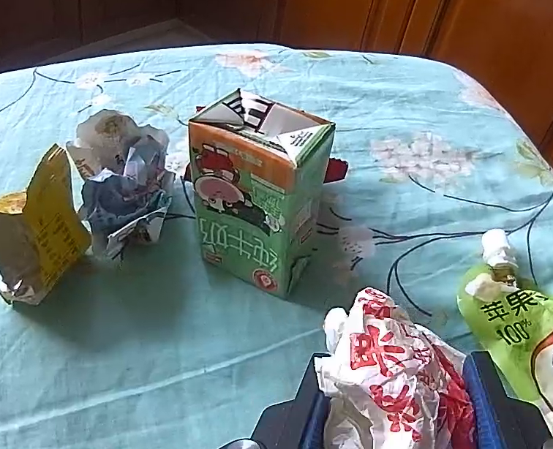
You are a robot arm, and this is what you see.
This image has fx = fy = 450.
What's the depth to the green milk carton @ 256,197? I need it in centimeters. Around 17.4 cm.
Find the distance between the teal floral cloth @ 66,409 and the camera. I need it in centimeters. Around 16.5 cm.
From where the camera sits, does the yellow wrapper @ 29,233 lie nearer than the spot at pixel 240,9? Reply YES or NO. YES.
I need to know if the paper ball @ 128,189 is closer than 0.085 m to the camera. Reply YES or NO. NO.
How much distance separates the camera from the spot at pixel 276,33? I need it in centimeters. Around 113.2 cm.
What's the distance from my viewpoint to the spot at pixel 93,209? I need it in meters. Around 0.207 m.
